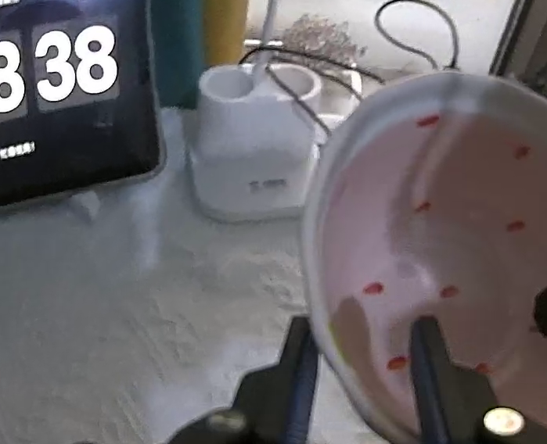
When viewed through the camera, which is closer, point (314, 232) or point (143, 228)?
point (314, 232)

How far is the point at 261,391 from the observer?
90 millimetres

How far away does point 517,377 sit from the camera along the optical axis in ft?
0.472

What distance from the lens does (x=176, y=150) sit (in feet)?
1.246

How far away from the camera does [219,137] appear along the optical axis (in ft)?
1.116

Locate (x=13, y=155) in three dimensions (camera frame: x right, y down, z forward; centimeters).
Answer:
(-18.3, -4.4, 29.8)

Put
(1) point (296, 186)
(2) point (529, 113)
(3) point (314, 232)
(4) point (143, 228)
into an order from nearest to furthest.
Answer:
(3) point (314, 232)
(2) point (529, 113)
(4) point (143, 228)
(1) point (296, 186)

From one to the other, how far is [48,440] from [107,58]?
0.242 metres

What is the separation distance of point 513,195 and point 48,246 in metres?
0.282

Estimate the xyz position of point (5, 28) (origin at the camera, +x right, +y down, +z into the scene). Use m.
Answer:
(-0.188, -0.126, 0.271)

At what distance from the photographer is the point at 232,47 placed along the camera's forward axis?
1.207ft

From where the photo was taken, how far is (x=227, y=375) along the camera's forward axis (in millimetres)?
259

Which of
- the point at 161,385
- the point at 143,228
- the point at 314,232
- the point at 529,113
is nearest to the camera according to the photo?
the point at 314,232

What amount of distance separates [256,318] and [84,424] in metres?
0.121

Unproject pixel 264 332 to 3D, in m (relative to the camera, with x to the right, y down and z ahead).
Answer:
(-0.006, 0.065, 0.280)

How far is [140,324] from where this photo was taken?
0.903 feet

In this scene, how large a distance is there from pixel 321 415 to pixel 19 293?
0.200 metres

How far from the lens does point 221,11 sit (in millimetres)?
339

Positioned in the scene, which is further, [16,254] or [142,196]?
[142,196]

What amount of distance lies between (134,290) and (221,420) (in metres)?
0.222

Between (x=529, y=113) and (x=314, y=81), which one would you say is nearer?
(x=529, y=113)

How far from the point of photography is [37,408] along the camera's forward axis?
0.229 m

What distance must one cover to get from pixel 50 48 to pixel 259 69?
15.3cm
